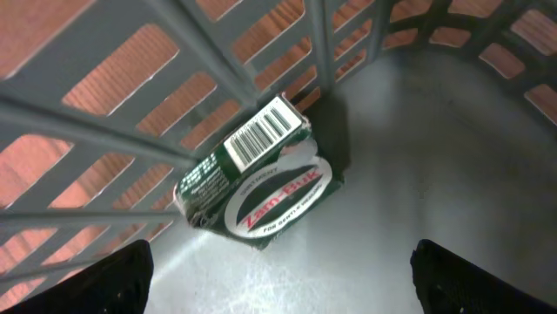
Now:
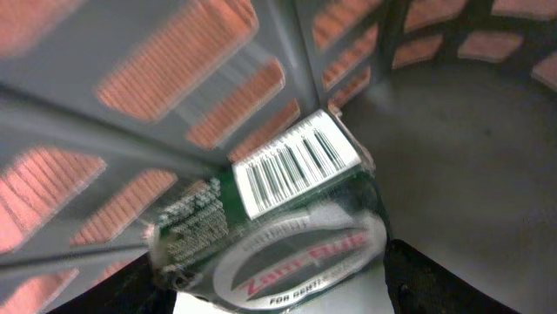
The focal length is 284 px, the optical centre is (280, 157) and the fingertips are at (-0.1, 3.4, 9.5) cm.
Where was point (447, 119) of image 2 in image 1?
[420, 92]
